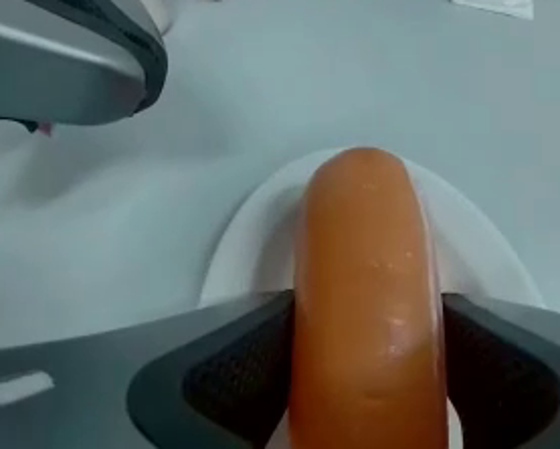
Which has the larger depth value, the spot at <174, 90> or the spot at <431, 401>? Reply in plain English. -> That would be the spot at <174, 90>.
Say the depth of the sausage near <368, 324>. Reply in plain English. -> The camera is 88 millimetres from the sausage near <368, 324>.
How far is the spot at <100, 231> from me, looking through this camera? Reply in plain English. -> 178 millimetres.
Quick check: how far is the sausage near <368, 324> from the spot at <231, 94>? Reply in plain English. -> Approximately 178 millimetres.
Let me know the depth of the spot at <193, 142>. Reply in plain English. -> Looks like 192 millimetres.
need distance the spot at <100, 231> to the spot at <395, 221>
Reply in plain English. -> It's about 162 millimetres.
